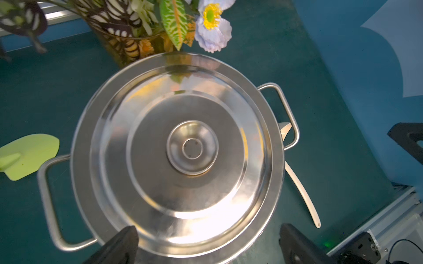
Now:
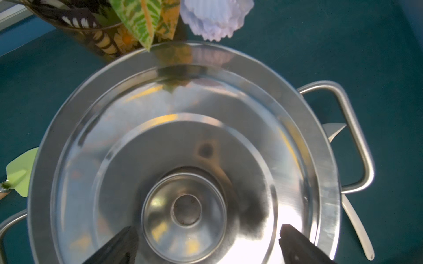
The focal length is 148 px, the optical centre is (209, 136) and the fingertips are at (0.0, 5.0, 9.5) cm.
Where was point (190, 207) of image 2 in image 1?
[195, 147]
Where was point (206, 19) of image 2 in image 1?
[207, 39]
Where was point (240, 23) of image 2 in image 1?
[224, 45]
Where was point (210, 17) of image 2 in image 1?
[210, 38]
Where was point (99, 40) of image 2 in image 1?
[129, 45]
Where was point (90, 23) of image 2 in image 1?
[127, 34]
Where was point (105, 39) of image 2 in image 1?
[134, 46]
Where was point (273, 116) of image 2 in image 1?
[244, 99]
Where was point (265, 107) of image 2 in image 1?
[239, 93]
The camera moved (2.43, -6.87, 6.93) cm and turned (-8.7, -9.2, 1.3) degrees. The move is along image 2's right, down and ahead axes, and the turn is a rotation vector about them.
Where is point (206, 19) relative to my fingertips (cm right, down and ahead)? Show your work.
Same point in image 1: (207, 39)
Lens distortion: small
With the camera's turn undone = (207, 39) rotated by (8.7, 9.2, -1.3) degrees = (229, 2)
Shift in x = 229 − 206 = 23 px
Pixels from centre = 229 − 209 = 20 px
Depth = (focal length × move right − pixels from centre × move ahead) / shift = (148 × 2.43 − 20 × 6.93) / 23 = (359.64 − 138.6) / 23 = 221.04 / 23 = 9.6 cm
Right of the camera ≈ -0.2 cm
Down from the camera ≈ -7.1 cm
Offset = (right, down, depth) − fingertips = (-0.2, -7.1, 9.6) − (0.0, 5.0, 9.5) = (-0.2, -12.1, 0.1) cm
Between the fingers? no
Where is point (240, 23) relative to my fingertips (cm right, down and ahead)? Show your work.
Same point in image 1: (224, 45)
Lens distortion: small, but non-square pixels can throw off triangulation
Estimated depth ≈ 9.6 cm
Right of the camera ≈ 2.0 cm
Down from the camera ≈ -6.9 cm
Offset = (right, down, depth) − fingertips = (2.0, -6.9, 9.6) − (0.0, 5.0, 9.5) = (2.0, -11.9, 0.1) cm
Between the fingers? no
